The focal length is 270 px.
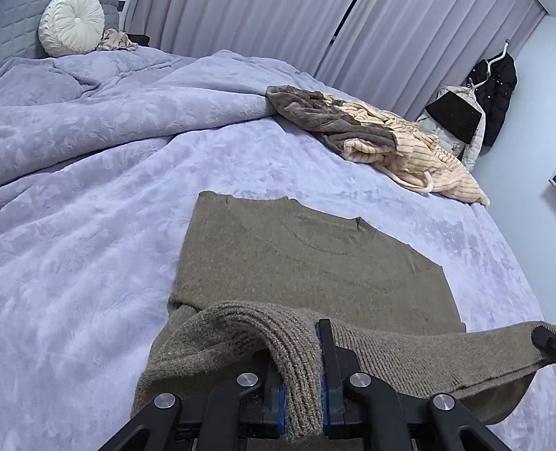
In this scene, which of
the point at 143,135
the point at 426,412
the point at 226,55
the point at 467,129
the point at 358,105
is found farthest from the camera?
the point at 467,129

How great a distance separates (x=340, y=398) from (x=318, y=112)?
0.73 metres

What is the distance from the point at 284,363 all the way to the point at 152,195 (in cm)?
34.3

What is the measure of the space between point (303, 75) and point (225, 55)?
16.90 inches

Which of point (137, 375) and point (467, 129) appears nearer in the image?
point (137, 375)

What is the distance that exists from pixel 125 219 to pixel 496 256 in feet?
2.73

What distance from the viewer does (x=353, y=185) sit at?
54.8cm

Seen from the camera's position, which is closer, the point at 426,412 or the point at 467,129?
the point at 426,412

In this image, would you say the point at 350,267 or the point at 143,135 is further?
the point at 143,135

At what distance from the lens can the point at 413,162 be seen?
0.67 meters

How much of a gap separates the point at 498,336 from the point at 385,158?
62.3 cm

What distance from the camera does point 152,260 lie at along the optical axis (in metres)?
0.28

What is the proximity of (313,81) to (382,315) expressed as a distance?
4.215ft

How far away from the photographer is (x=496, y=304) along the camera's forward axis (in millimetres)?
421

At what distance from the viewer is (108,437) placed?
132mm

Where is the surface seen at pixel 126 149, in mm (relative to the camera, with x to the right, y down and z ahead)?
(-266, -139, 405)

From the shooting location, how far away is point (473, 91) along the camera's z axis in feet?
4.66

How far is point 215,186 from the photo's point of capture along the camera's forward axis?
422 millimetres

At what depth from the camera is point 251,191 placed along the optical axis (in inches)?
17.11

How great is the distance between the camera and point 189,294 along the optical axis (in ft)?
0.82

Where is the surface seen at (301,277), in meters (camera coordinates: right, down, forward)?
(0.030, 0.065, 0.333)

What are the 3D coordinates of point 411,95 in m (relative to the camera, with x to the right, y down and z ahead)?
(0.928, -0.981, 1.625)

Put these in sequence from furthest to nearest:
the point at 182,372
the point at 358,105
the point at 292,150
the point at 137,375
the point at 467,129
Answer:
the point at 467,129
the point at 358,105
the point at 292,150
the point at 137,375
the point at 182,372
